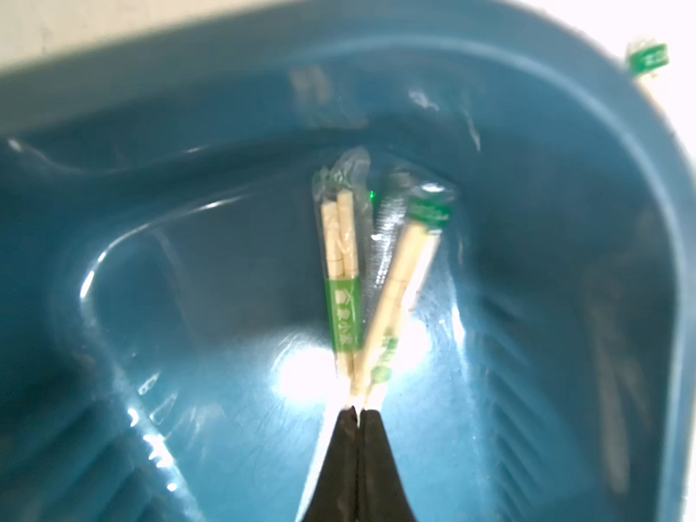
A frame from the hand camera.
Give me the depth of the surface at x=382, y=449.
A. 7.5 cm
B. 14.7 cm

A.

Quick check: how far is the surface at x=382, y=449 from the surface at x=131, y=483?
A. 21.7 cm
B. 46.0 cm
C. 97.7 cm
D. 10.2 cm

D.

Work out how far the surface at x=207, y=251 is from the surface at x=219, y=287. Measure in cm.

1.2 cm

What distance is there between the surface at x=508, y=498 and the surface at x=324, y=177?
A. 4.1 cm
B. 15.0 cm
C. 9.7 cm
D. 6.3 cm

B.

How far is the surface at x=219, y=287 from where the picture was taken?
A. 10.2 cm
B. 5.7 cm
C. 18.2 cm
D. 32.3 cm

A.

